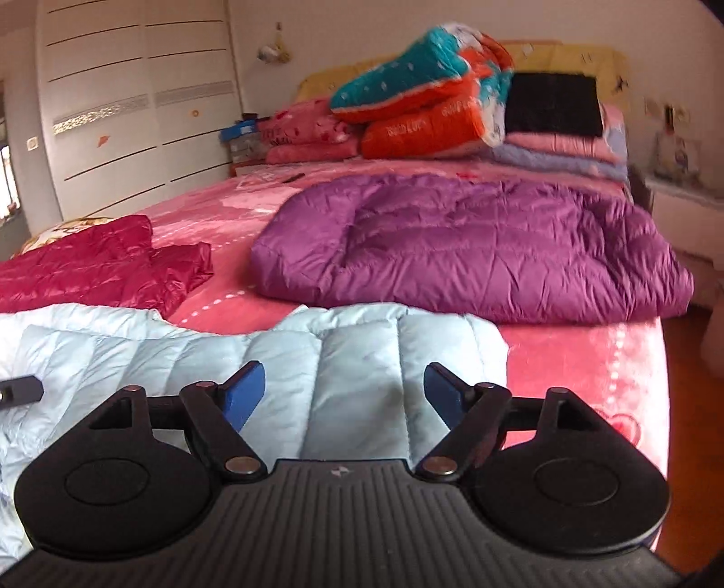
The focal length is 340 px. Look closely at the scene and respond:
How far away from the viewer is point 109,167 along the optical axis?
1.733 metres

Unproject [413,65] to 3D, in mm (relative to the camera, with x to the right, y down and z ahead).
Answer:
(219, -709, 886)

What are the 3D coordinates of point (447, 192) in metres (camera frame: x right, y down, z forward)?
(0.134, -0.124, 0.415)

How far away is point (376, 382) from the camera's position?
0.189 m

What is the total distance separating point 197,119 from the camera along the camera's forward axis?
2.150 meters

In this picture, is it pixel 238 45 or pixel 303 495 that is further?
pixel 238 45

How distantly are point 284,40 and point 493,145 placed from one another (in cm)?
181.6

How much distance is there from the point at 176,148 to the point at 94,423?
2.571 metres

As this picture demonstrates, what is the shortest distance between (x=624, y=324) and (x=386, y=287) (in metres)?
0.251

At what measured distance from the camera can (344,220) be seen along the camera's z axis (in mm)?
421

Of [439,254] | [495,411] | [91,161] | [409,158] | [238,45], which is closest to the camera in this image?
[495,411]

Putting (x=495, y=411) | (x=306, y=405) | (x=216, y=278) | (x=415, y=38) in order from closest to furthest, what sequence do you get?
(x=495, y=411) < (x=306, y=405) < (x=216, y=278) < (x=415, y=38)

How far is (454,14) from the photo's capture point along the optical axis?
1.183 meters

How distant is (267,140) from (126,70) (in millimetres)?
1310

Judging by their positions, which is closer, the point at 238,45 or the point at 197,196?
the point at 197,196

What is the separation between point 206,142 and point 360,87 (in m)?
1.645

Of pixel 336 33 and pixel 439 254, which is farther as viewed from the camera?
pixel 336 33

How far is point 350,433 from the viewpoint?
0.158 meters

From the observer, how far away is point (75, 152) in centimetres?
151.3

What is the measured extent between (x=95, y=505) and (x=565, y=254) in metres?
0.347

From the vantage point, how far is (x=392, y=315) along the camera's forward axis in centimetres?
24.9

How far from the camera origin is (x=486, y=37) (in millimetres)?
928

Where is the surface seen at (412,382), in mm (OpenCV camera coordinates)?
(38, 54, 183)
